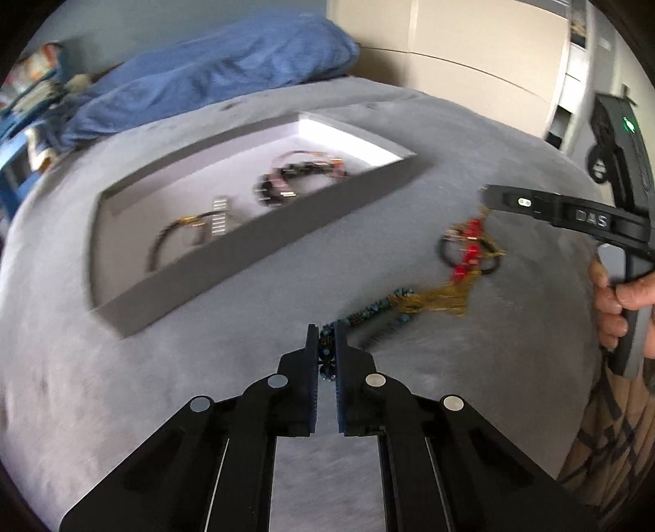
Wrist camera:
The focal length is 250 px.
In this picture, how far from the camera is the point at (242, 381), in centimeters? 11.6 cm.
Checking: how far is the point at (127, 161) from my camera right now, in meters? Maybe 0.329 m.
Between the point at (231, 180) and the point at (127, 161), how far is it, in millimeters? Around 307 mm.
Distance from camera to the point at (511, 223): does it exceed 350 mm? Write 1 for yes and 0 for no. 0
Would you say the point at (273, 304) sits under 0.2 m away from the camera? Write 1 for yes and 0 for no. 1
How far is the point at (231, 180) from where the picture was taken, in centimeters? 24.2 cm, roughly.
